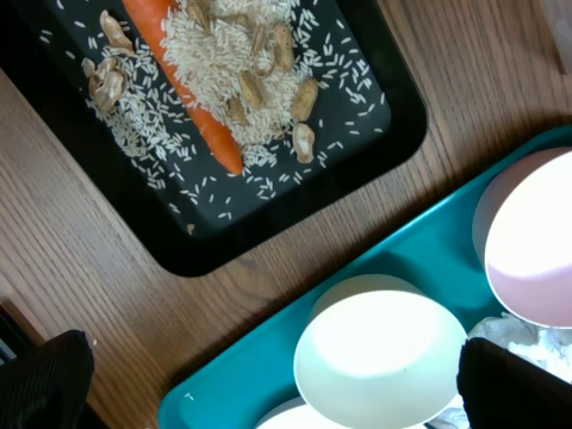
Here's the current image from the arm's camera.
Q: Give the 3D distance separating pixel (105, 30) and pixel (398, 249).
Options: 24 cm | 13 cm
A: 24 cm
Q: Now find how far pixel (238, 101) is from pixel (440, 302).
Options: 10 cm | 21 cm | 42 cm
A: 21 cm
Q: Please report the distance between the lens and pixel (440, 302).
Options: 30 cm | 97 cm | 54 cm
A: 30 cm
